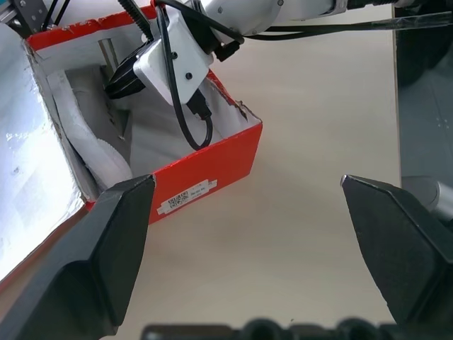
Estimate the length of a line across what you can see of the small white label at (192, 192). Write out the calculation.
Real size ≈ 6.2 cm
Endpoints: (157, 212), (216, 180)
Size in the image = √((216 − 157)² + (212 − 180)²) = 67 px
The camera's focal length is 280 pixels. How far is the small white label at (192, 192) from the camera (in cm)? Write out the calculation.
Depth = focal length × real size / size in the image = 280 × 6.2 / 67 = 25.9 cm
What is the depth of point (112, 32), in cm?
29.7
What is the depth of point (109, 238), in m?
0.066
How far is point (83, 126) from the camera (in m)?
0.230
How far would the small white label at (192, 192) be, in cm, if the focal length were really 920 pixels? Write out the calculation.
Depth = focal length × real size / size in the image = 920 × 6.2 / 67 = 85.1 cm
